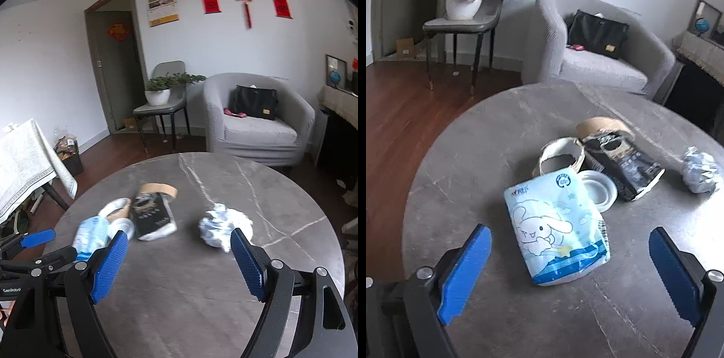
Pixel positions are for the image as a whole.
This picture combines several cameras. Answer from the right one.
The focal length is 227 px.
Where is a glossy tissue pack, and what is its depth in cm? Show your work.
Pixel: (558, 230)
Edges: (518, 243), (598, 211)
Apparent size = √((598 − 518)² + (243 − 211)²) = 86 px
Real size ≈ 5.8 cm
Depth = focal length × real size / apparent size = 227 × 5.8 / 86 = 15.3 cm
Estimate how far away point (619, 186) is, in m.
0.20
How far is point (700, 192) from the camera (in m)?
0.23
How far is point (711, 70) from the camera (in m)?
1.01
